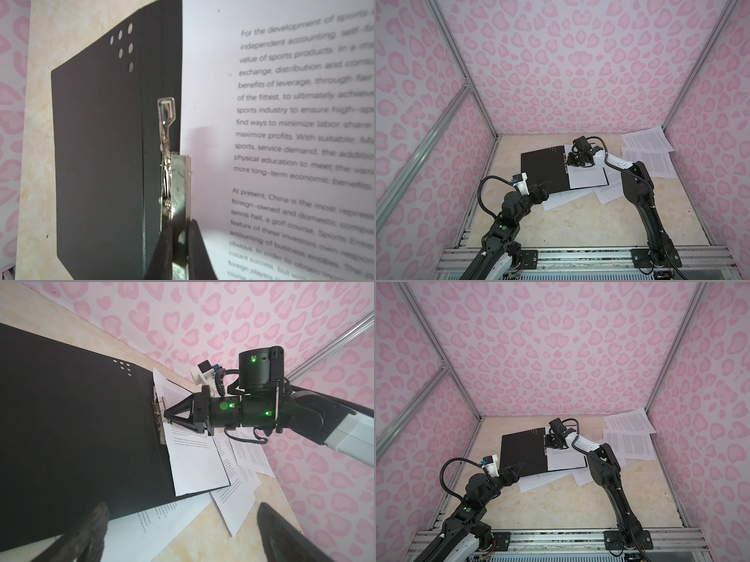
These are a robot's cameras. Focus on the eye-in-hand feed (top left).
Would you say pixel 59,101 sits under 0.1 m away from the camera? no
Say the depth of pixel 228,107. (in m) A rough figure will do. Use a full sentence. The z-distance from the camera to pixel 228,107 is 0.10 m.
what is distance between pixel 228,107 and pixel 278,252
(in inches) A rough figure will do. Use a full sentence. The Euclidean distance from pixel 228,107 to pixel 278,252 measures 3 in.
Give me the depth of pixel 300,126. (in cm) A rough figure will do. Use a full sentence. The distance between the lens and pixel 300,126 is 9 cm.
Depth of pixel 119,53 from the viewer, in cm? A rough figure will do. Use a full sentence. Pixel 119,53 has a depth from the camera of 16 cm.
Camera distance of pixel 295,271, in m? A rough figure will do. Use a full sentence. From the lens, pixel 295,271 is about 0.09 m away.
